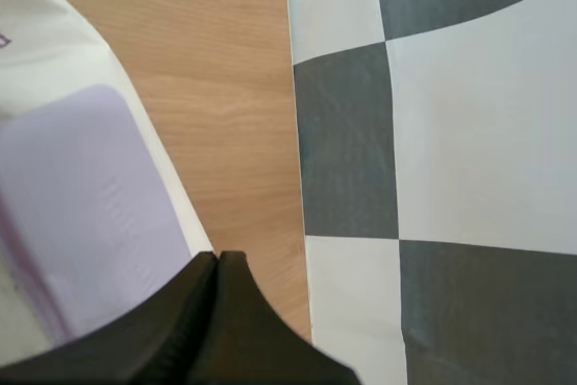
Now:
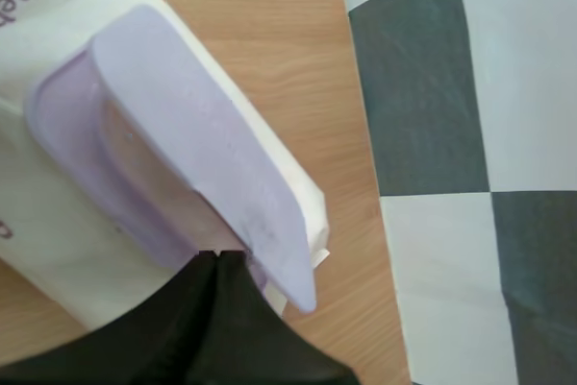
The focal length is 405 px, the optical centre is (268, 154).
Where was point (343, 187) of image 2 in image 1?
[272, 223]
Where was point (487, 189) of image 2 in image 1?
[397, 237]
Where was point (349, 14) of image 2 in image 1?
[294, 67]
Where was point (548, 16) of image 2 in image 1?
[453, 97]
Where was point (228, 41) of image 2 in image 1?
[183, 78]
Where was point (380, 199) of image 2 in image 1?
[305, 238]
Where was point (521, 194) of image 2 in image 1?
[423, 243]
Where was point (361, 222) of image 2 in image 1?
[286, 258]
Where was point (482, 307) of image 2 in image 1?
[384, 342]
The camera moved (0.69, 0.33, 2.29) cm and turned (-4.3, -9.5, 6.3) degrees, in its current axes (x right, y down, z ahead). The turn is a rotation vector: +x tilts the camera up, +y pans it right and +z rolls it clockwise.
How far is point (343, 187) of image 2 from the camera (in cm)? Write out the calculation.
Match in image 1: (272, 223)
Lens distortion: small
Without the rotation = (272, 223) rotated by (4.3, 9.5, -6.3) degrees = (345, 188)
Disparity in x = 345 - 343 = 2 px, too small to triangulate
Depth by eye ≈ 30.8 cm
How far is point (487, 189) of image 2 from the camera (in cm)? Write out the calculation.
Match in image 1: (397, 237)
Lens distortion: small
Without the rotation = (397, 237) rotated by (4.3, 9.5, -6.3) degrees = (481, 191)
Disparity in x = 481 - 487 = -6 px, too small to triangulate
Depth by eye ≈ 26.9 cm
